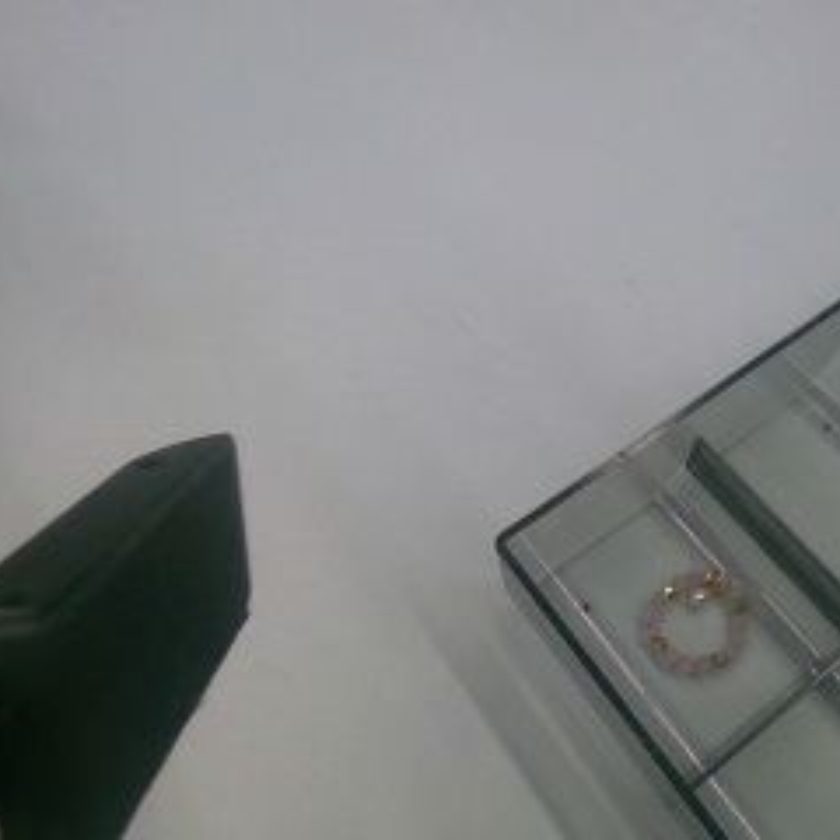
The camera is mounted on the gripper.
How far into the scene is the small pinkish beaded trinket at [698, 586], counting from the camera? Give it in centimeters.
19.8
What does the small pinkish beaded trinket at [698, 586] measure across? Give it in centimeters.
2.6
